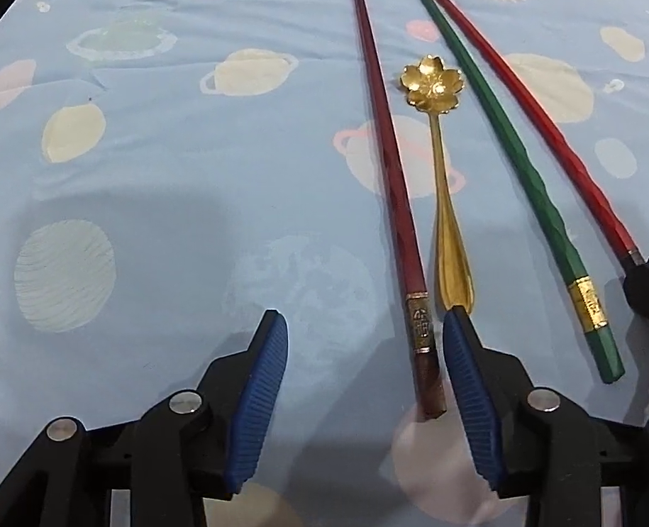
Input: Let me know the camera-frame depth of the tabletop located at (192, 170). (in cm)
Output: 16 cm.
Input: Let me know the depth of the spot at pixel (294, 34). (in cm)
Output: 20 cm.
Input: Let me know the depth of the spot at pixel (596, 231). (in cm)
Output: 15 cm.
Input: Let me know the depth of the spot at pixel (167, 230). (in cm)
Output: 15 cm.
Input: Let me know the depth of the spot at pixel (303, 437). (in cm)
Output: 13 cm.
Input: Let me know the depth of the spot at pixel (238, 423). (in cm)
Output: 8 cm.
